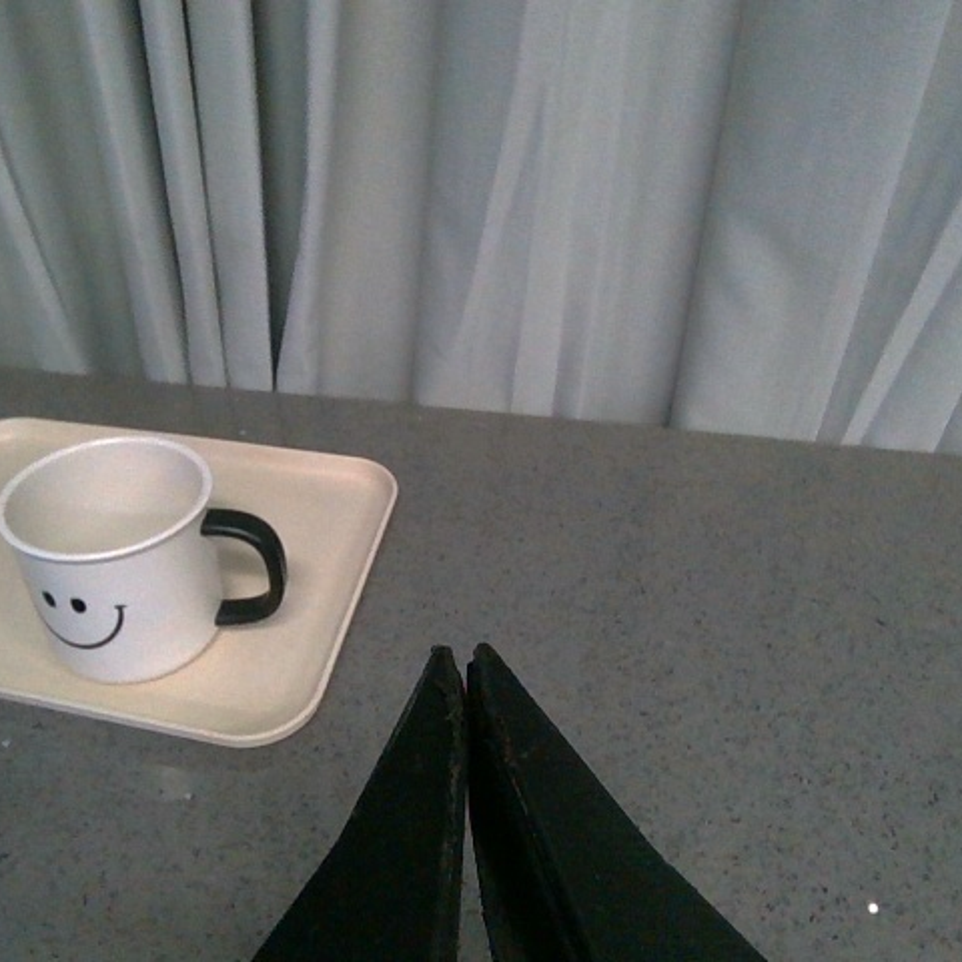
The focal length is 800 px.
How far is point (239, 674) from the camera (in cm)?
38.2
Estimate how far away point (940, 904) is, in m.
0.289
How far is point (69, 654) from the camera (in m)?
0.366
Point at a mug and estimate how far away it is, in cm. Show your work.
Pixel: (107, 522)
Edges: (96, 440), (194, 657)
Size in pixels = √((194 - 96)² + (657 - 440)²) = 238 px
Physical size ≈ 11.6 cm
Depth = focal length × physical size / size in pixels = 800 × 11.6 / 238 = 39.0 cm
